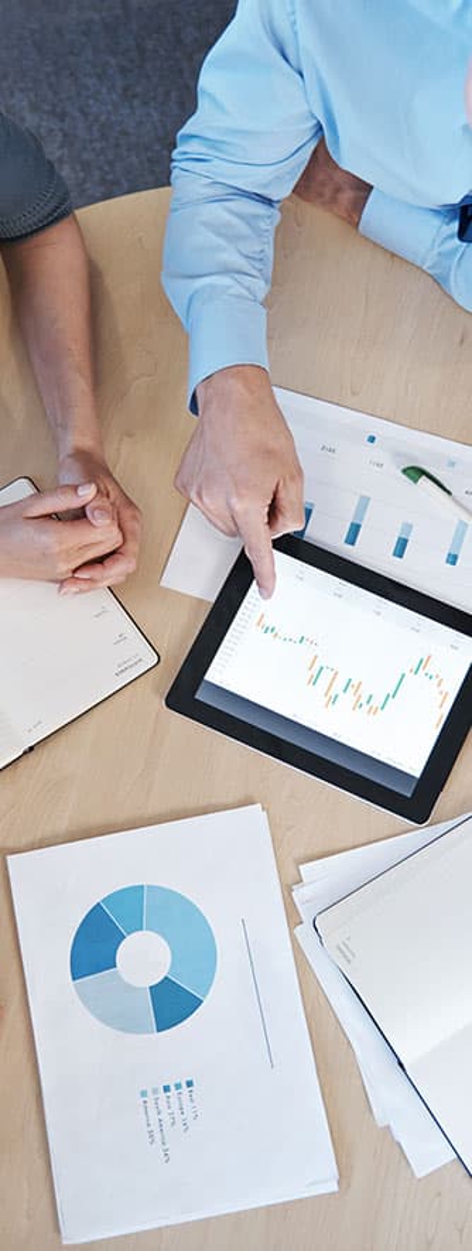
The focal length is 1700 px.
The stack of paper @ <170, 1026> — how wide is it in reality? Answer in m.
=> roughly 0.20 meters
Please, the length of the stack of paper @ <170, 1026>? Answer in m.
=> roughly 0.29 meters
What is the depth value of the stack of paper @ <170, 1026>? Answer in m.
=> roughly 1.27 meters
